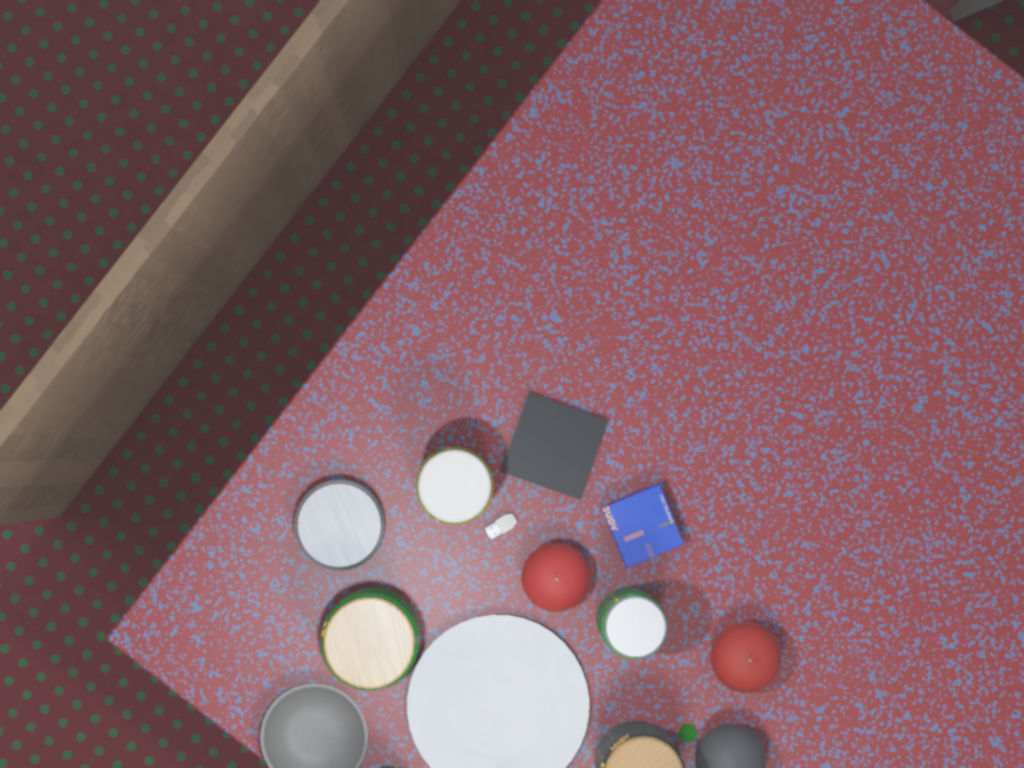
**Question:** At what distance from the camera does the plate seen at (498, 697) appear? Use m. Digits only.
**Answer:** 2.8

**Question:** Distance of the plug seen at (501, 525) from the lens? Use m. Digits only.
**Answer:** 2.8

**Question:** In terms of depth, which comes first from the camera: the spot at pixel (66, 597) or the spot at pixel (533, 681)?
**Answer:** spot at pixel (533, 681)

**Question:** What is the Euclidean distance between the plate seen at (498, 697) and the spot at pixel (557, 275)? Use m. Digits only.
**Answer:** 0.4

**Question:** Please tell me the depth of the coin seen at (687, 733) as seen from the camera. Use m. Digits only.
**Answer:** 2.8

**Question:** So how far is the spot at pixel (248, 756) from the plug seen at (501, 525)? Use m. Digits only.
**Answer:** 0.9

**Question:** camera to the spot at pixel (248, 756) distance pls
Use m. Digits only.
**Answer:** 3.5

